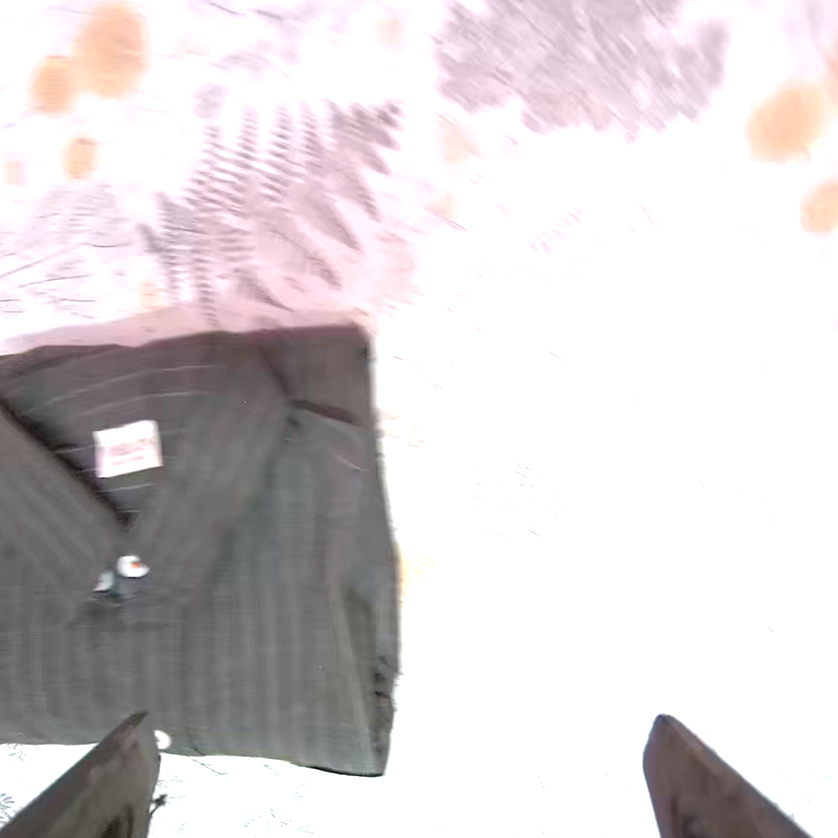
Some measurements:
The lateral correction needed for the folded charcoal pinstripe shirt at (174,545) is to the left.
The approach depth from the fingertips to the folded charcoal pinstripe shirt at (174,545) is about 13.4 cm.
